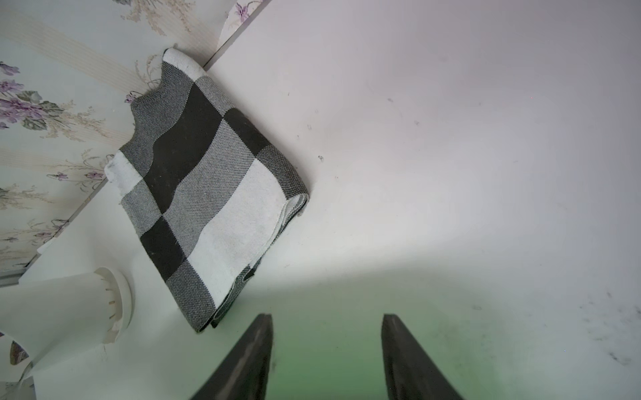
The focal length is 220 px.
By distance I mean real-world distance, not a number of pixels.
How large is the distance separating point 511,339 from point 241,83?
0.376m

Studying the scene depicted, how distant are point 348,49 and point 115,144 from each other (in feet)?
1.502

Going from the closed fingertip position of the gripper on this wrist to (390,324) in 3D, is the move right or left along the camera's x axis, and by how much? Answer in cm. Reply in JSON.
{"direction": "right", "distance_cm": 2.9}

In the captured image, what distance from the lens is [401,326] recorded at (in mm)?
84

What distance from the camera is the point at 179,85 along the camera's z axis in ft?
0.999

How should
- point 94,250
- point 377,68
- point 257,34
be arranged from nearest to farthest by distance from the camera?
1. point 377,68
2. point 257,34
3. point 94,250

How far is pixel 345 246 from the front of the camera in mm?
236

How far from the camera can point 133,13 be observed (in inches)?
11.72

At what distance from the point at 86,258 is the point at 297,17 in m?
0.529

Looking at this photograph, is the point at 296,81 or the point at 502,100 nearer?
the point at 502,100

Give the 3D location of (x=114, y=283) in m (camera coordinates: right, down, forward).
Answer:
(-0.337, 0.128, 0.366)

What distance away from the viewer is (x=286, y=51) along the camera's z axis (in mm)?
272

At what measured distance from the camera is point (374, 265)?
224 millimetres

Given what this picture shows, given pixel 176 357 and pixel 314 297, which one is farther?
pixel 176 357

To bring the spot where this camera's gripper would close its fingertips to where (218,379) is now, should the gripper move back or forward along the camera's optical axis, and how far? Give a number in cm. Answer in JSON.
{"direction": "back", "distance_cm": 3.0}

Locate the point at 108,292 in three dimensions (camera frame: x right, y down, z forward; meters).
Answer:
(-0.339, 0.140, 0.358)

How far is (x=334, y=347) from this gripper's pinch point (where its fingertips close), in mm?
170

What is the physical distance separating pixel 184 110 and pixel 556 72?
390 mm

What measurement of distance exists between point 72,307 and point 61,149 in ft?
0.852

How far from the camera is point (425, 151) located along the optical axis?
8.32 inches

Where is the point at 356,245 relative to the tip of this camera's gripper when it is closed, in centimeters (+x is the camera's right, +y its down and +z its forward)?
(3.6, -0.6, 13.6)

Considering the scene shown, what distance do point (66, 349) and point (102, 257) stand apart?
0.447 ft

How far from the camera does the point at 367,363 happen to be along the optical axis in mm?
223

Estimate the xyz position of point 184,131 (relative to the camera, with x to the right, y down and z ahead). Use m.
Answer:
(-0.181, -0.085, 0.299)

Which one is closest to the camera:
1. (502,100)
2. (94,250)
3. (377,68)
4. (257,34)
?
(502,100)

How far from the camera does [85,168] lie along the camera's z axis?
0.439 metres

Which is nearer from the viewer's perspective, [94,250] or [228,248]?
[228,248]
